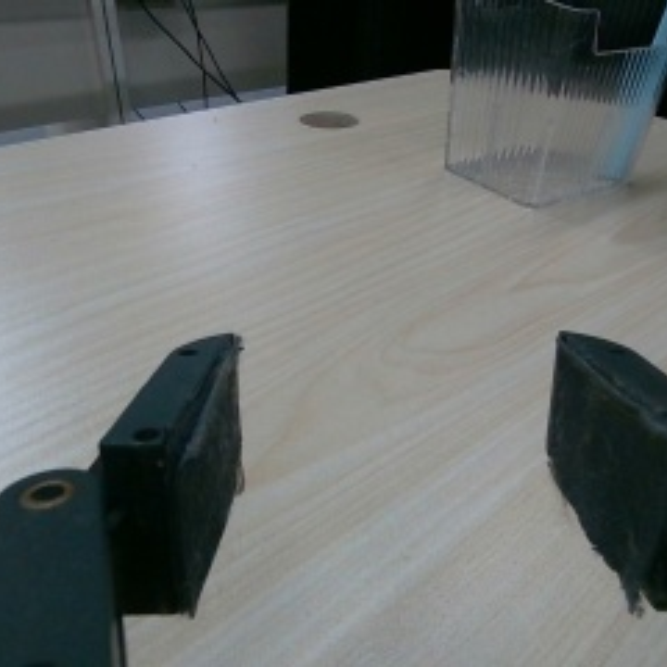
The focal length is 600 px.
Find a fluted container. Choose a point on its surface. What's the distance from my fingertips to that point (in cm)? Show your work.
Where the fingertips would meet: at (405, 368), depth ~ 11.2 cm
Fluted container: at (560, 65), depth ~ 30.1 cm
Forward = object depth - fingertip depth = 30.1 - 11.2 = 18.9 cm
Right of the fingertips ~ 9.6 cm
Down from the fingertips ~ -14.1 cm
Straight-line distance = sqrt(forward**2 + right**2 + down**2) = sqrt(18.9**2 + 9.6**2 + (-14.1)**2) = 25.5 cm
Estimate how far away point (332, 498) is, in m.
0.170
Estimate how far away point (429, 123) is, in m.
0.494
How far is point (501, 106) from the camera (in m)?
0.339
